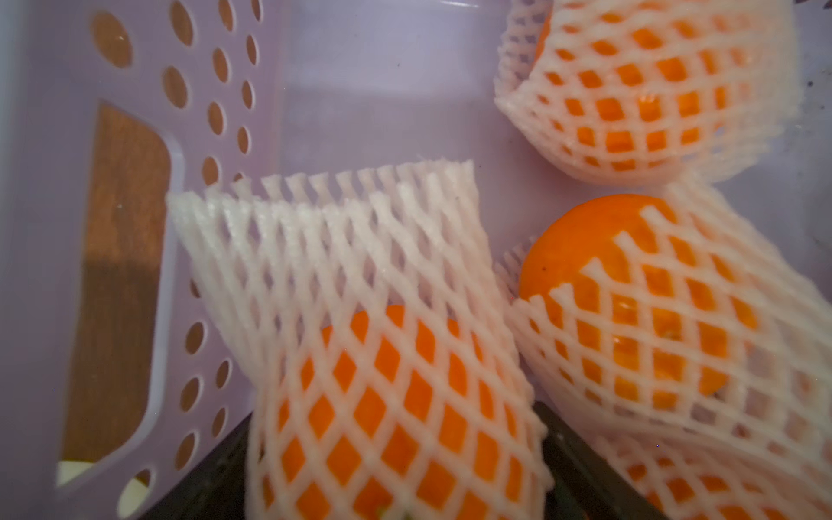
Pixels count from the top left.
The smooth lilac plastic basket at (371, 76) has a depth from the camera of 123 mm.
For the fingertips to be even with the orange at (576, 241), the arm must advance 17 mm.
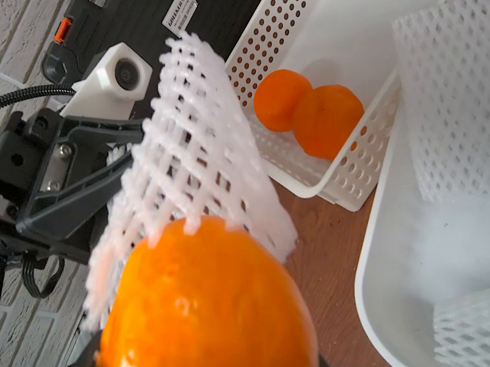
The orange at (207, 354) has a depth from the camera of 62 mm.
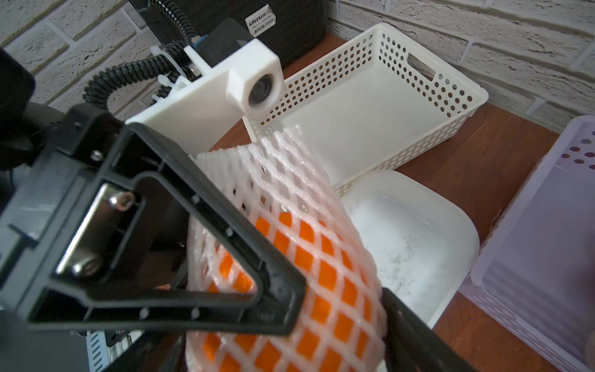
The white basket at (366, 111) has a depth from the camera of 434 mm.
